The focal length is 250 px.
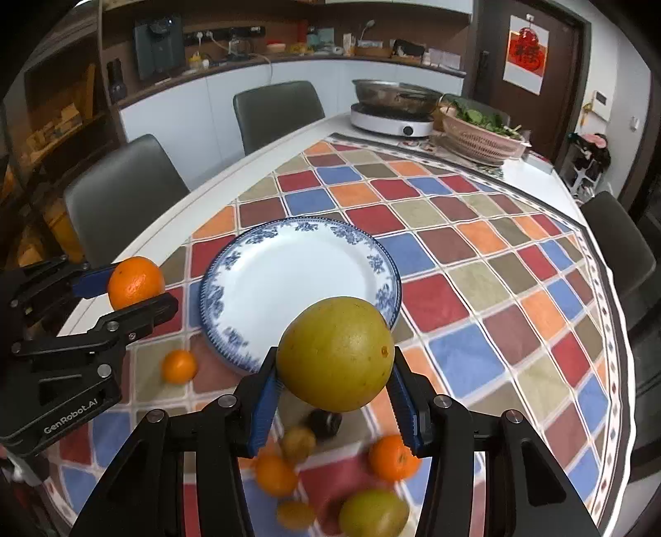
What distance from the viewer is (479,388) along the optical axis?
0.199 metres

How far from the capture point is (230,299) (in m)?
0.256

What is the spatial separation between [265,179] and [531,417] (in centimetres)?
53.1

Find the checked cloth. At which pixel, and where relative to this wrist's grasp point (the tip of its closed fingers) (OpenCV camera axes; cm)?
[475,288], offset (16.9, -3.1, 14.5)

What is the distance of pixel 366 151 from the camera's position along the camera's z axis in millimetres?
522

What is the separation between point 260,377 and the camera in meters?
0.089

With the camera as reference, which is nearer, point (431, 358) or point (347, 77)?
point (431, 358)

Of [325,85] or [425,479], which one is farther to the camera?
[325,85]

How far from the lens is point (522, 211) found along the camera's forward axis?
0.402m

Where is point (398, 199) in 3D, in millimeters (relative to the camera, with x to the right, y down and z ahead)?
(104, -139, 390)

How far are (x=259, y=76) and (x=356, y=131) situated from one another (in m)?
0.740

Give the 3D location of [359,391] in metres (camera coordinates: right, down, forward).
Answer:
(0.009, 0.037, 0.083)

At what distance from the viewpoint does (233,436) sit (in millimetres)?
60

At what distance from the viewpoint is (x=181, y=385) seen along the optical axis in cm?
19.9

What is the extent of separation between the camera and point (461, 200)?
0.400 m

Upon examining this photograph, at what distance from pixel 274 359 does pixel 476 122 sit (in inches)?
30.56

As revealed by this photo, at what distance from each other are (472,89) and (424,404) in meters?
2.250

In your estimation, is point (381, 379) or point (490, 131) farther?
point (490, 131)

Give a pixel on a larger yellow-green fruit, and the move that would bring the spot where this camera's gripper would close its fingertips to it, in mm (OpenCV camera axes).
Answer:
(336,353), offset (-1, -13, -46)
